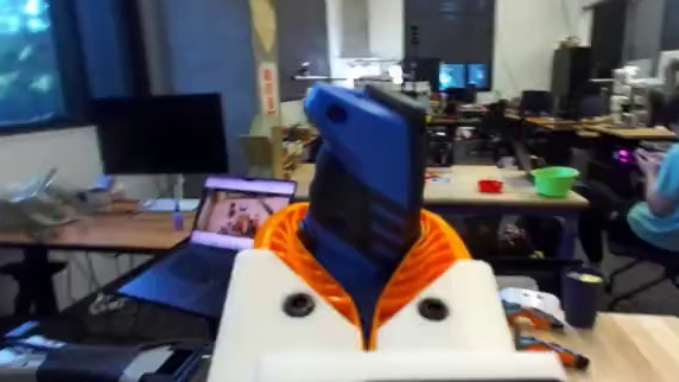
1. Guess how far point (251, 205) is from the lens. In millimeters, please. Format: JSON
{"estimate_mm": 1172}
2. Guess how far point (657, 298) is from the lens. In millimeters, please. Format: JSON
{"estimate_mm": 2897}
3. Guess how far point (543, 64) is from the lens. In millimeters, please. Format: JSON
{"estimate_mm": 5926}
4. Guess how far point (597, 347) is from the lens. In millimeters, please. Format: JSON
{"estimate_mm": 765}
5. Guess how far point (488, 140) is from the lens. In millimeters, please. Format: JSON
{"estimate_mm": 5458}
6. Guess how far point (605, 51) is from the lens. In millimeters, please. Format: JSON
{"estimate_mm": 5590}
